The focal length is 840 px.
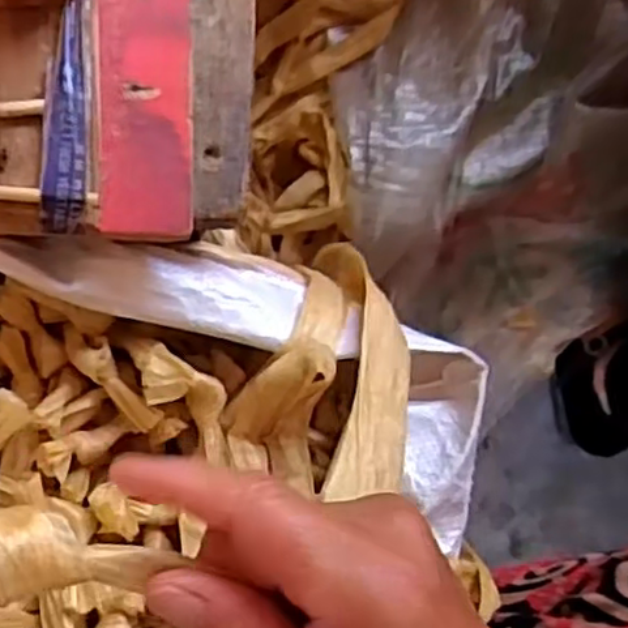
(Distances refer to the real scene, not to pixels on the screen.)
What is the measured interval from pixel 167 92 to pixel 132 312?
0.10 meters

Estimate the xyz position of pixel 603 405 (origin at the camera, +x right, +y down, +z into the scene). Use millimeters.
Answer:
(261, 88, 822)

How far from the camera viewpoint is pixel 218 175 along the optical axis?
38.5cm

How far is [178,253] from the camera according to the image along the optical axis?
39.5cm

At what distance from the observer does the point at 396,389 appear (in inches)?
15.44

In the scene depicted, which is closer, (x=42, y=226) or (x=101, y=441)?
(x=42, y=226)

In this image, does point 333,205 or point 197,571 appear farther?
point 333,205

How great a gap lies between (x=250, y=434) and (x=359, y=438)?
79 mm

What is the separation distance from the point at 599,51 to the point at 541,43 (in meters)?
0.06

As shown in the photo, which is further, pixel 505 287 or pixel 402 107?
pixel 505 287

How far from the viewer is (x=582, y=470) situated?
0.88 m

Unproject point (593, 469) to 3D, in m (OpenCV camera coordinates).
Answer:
(0.275, 0.159, 0.886)

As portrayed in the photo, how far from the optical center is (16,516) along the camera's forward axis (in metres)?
0.21

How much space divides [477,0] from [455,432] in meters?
0.41

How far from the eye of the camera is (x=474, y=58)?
28.78 inches

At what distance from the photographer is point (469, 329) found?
86.5 centimetres

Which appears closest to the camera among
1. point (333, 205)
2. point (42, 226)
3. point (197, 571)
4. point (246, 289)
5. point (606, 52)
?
point (197, 571)

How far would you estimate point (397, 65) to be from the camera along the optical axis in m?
0.75

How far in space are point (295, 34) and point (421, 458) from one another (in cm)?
41.7

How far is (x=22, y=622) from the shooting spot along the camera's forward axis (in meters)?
0.37

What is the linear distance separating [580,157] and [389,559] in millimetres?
609

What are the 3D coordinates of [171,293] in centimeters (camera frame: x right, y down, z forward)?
(-6.6, -0.9, 39.0)

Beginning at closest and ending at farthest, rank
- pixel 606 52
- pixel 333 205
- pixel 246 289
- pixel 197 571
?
pixel 197 571
pixel 246 289
pixel 333 205
pixel 606 52
